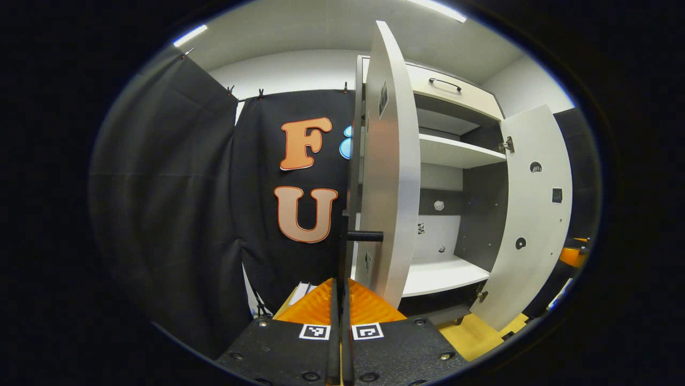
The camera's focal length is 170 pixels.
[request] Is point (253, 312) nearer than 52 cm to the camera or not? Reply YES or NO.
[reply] NO.
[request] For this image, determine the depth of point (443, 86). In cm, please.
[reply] 33.9 cm.
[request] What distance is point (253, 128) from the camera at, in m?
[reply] 0.822 m.
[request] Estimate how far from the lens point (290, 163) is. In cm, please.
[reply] 79.3 cm.
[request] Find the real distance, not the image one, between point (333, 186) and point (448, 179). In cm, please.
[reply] 51.9 cm.
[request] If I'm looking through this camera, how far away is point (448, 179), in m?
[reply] 0.630 m.
